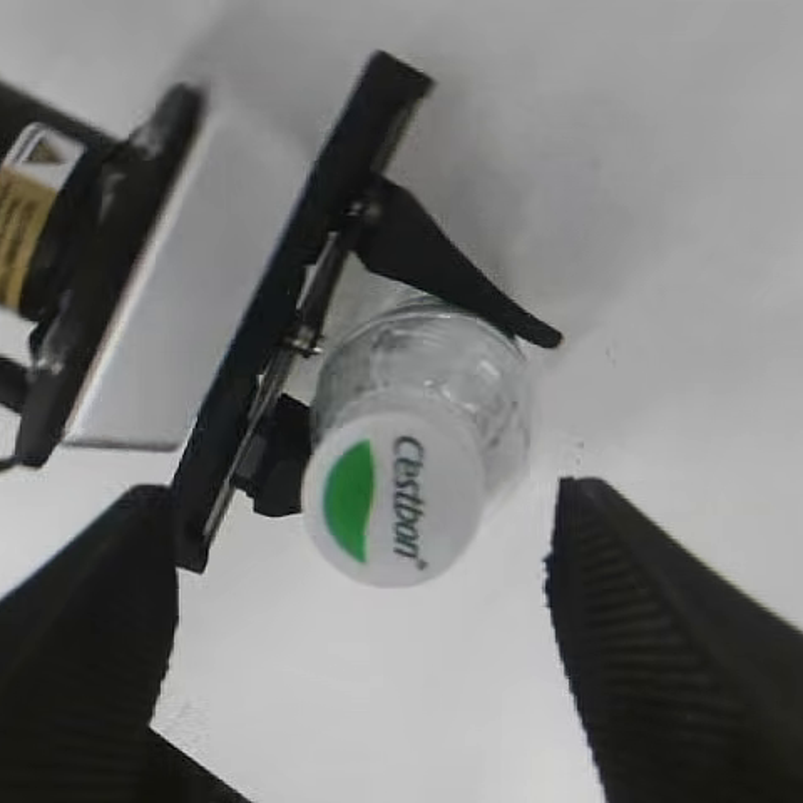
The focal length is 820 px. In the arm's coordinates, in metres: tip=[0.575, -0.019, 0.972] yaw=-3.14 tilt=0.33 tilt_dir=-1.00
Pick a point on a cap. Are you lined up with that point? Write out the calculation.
Cap: pixel (390, 499)
Going straight down, the gripper lands at: (384, 503)
Error right in the picture ≈ 0.001 m
Error up in the picture ≈ 0.001 m
Picture right, in the arm's axes = (cos(yaw), sin(yaw)) = (cos(-3.14), sin(-3.14)) = (-1.000, -0.002)
Picture up, in the arm's axes = (-sin(yaw), cos(yaw)) = (0.002, -1.000)
Move = error right × picture right + error up × picture up = 0.001 × (-1.000, -0.002) + 0.001 × (0.002, -1.000) = (-0.001, -0.001) m
New position = tip + move = (0.575, -0.019) + (-0.001, -0.001) = (0.574, -0.020) m
Distance to move = √((-0.001)² + (-0.001)²) = 0.001 m
Lined up (within 0.02 m)? 0.001 < 0.02, so yes
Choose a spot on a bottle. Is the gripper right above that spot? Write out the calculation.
Bottle: pixel (454, 377)
Going straight down, the gripper lands at: (384, 503)
Error right in the picture ≈ 0.008 m
Error up in the picture ≈ 0.013 m
Picture right, in the arm's axes = (cos(yaw), sin(yaw)) = (cos(-3.14), sin(-3.14)) = (-1.000, -0.002)
Picture up, in the arm's axes = (-sin(yaw), cos(yaw)) = (0.002, -1.000)
Move = error right × picture right + error up × picture up = 0.008 × (-1.000, -0.002) + 0.013 × (0.002, -1.000) = (-0.008, -0.013) m
New position = tip + move = (0.575, -0.019) + (-0.008, -0.013) = (0.567, -0.032) m
Distance to move = √((-0.008)² + (-0.013)²) = 0.015 m
Lined up (within 0.02 m)? 0.015 < 0.02, so yes
